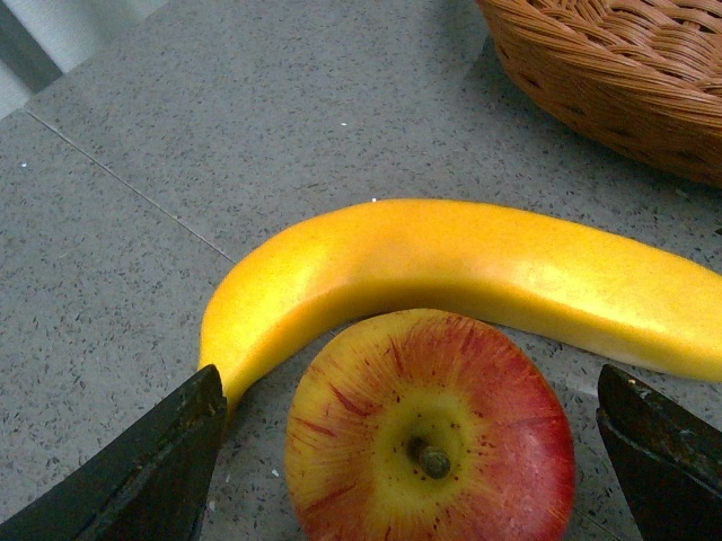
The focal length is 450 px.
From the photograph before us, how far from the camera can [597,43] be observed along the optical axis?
0.144 meters

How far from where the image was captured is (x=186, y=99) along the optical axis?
26.1 cm

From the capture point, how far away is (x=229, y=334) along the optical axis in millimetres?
151

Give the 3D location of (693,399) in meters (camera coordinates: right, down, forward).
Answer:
(0.110, 0.041, 0.148)

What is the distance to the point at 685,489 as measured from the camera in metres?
0.072

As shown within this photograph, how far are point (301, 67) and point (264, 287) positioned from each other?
167mm

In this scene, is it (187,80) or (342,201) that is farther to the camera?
(187,80)

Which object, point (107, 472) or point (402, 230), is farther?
point (402, 230)

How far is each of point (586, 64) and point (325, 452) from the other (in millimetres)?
140

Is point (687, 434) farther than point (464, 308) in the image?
No

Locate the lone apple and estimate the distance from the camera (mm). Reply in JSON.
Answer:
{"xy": [429, 441], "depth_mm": 98}

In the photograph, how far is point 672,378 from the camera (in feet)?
0.498

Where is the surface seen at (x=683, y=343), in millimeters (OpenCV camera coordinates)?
(93, 19, 129)

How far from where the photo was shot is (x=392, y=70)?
249 millimetres

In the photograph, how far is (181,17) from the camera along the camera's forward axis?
1.010ft

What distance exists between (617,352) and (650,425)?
7.3 cm

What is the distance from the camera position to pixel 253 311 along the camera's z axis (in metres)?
0.150

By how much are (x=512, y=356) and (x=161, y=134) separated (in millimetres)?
229
